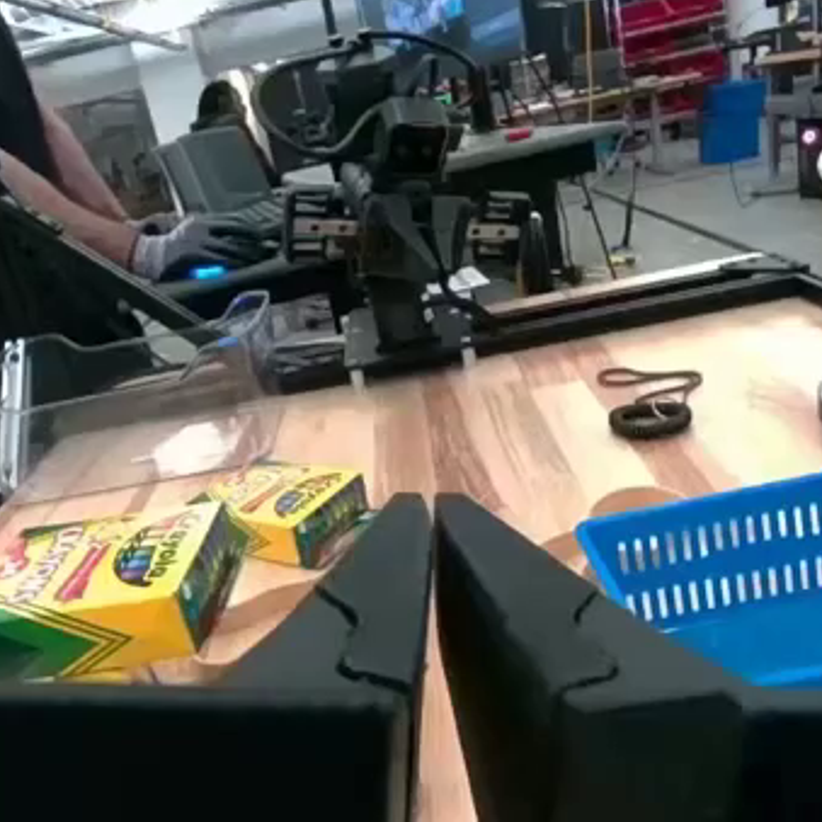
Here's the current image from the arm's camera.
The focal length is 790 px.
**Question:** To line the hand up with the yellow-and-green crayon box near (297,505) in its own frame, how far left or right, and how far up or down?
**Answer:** Left 4.4 centimeters; down 16.3 centimeters

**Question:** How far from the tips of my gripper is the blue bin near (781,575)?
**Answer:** Around 30.2 centimeters

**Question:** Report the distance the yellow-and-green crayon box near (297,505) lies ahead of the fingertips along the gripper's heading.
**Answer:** Around 30.0 centimeters

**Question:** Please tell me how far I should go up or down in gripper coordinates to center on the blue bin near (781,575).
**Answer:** Down 14.2 centimeters

